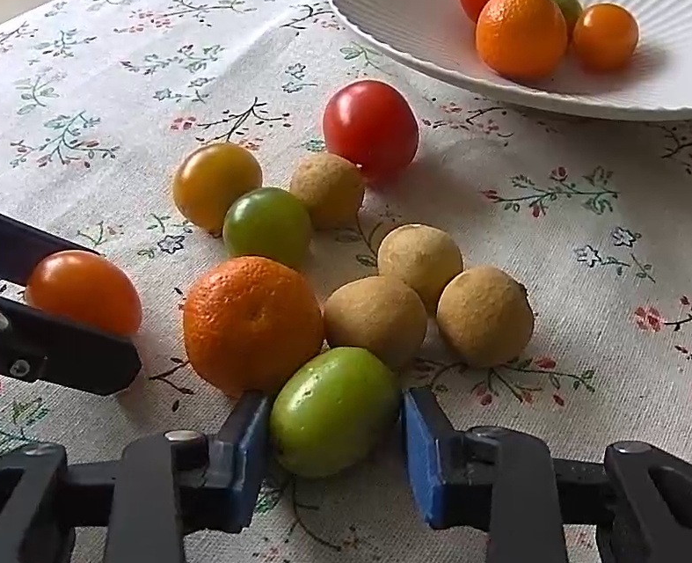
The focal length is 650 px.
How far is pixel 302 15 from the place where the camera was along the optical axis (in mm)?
323

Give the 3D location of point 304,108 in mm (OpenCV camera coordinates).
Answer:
(-17, -73, 270)

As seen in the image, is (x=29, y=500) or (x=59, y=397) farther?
(x=59, y=397)

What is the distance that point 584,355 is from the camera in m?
0.179

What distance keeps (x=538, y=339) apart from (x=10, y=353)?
5.47 inches

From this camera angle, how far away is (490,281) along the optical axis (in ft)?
0.554

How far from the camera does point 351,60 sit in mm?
288

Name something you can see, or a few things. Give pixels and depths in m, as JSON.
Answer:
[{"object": "green fruit", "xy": [333, 411], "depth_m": 0.134}]

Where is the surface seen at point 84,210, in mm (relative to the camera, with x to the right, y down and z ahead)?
(-96, -25, 227)

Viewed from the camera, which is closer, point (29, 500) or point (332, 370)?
point (29, 500)

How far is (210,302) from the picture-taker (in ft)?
0.523

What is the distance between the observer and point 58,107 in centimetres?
27.3

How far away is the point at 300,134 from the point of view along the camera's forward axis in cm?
25.7

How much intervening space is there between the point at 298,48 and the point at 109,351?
197 mm

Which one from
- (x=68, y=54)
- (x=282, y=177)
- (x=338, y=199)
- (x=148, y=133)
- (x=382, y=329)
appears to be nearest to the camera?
(x=382, y=329)

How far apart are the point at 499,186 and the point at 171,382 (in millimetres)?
131

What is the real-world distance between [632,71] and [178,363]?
0.233 meters

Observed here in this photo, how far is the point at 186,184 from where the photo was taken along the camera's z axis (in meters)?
0.207
